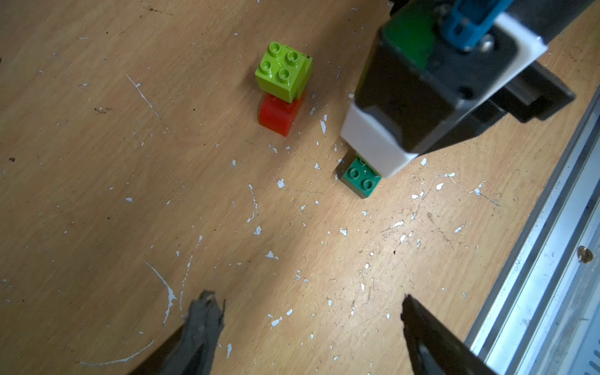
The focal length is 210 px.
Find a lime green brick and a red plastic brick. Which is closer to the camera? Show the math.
Lime green brick: at (284, 69), depth ≈ 16.6 cm
Red plastic brick: at (278, 113), depth ≈ 20.6 cm
Depths: 16.6 < 20.6
Answer: lime green brick
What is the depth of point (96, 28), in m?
0.228
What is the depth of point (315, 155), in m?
0.223
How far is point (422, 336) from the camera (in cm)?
7.8
